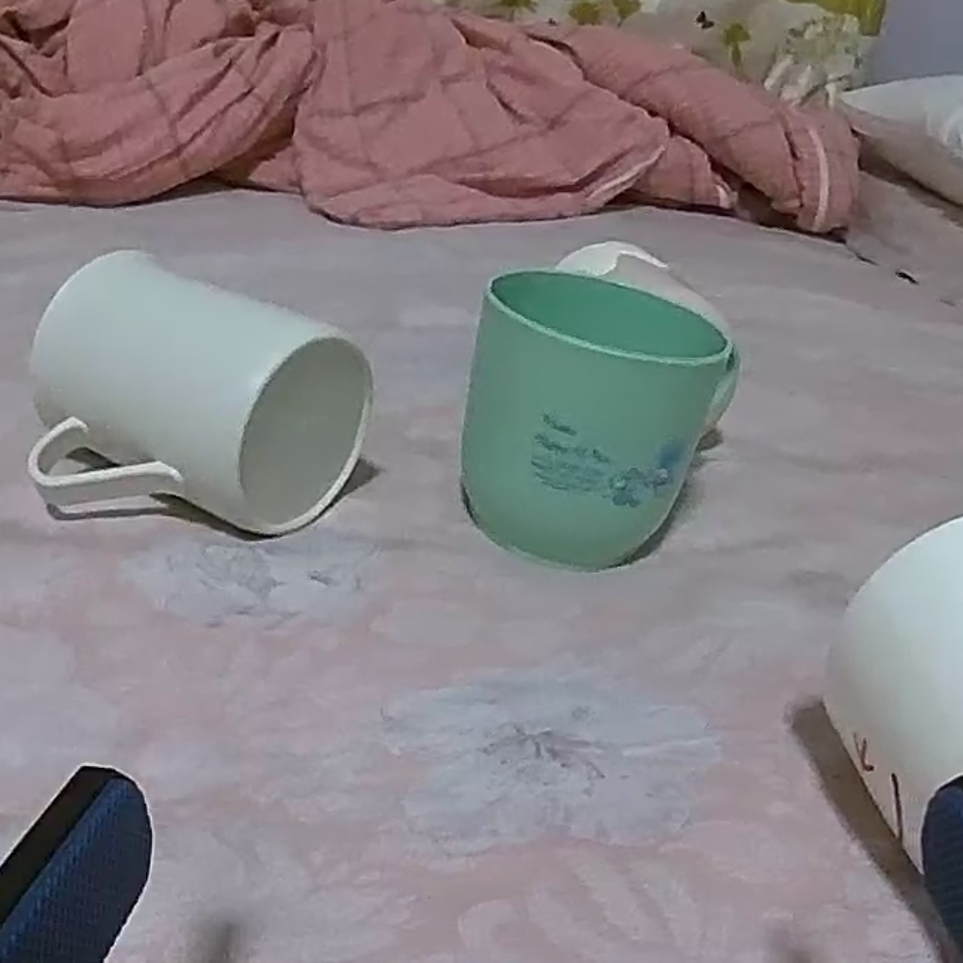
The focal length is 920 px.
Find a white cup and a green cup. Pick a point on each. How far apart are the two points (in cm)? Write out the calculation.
White cup: at (222, 400), depth: about 27.4 cm
Green cup: at (595, 386), depth: about 29.0 cm
Difference in the image plane: about 11.7 cm
Depth difference = 29.0 - 27.4 = 1.6 cm
Distance = sqrt(difference in the image plane^2 + depth difference^2) = sqrt(11.7^2 + 1.6^2) = 11.8 cm
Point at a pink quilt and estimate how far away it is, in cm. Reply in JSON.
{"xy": [148, 76], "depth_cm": 82.0}
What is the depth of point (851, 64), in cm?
118.1
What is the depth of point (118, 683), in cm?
21.7
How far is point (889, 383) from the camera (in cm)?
57.8
